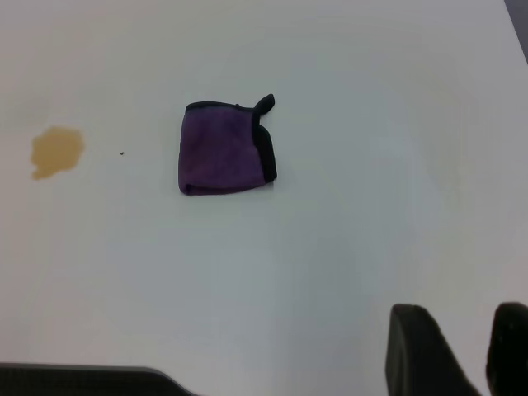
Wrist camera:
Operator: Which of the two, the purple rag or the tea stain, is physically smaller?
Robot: tea stain
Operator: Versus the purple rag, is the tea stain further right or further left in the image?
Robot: left
